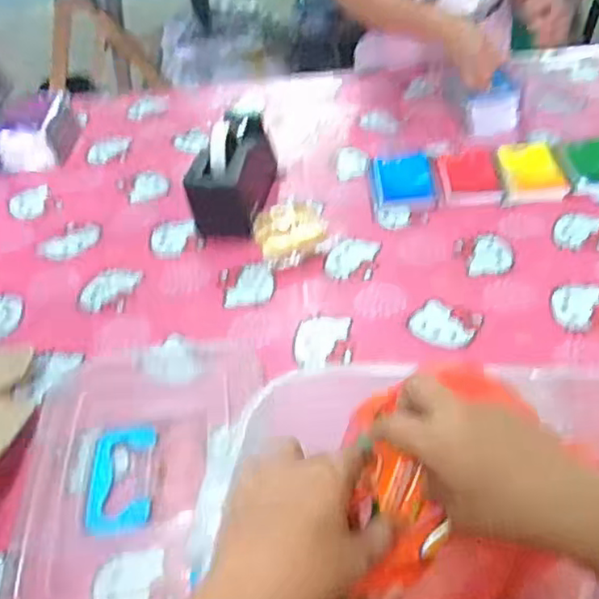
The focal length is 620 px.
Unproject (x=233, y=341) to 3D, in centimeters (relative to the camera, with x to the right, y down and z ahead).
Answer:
(-7.5, 5.4, 77.0)

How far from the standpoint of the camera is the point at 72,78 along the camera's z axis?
238.6 centimetres

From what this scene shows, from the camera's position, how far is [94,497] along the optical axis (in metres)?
0.626

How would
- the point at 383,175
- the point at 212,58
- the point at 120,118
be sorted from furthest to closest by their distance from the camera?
1. the point at 212,58
2. the point at 120,118
3. the point at 383,175

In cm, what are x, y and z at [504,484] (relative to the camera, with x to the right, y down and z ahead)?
(10.9, 9.9, 31.1)

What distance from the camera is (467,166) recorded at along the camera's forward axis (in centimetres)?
98.6

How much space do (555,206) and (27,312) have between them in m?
0.730

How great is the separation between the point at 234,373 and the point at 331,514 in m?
0.421

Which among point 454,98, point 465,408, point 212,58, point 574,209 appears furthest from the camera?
point 212,58

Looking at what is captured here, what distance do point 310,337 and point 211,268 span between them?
7.80 inches

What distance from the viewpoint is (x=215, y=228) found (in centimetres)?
91.4

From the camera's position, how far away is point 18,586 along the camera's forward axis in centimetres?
56.2

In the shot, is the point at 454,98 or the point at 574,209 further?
the point at 454,98

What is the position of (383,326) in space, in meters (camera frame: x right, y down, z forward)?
(0.105, 0.034, 0.757)

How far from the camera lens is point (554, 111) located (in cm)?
114.0

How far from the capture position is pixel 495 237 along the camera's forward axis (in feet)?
2.782

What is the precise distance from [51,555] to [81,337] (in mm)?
297

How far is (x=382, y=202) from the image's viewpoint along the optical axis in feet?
3.084

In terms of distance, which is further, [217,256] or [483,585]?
[217,256]

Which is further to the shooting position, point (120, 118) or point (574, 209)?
point (120, 118)

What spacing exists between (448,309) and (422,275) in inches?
3.01

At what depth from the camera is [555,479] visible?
29.7cm

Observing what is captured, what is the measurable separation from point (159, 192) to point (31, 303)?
267mm
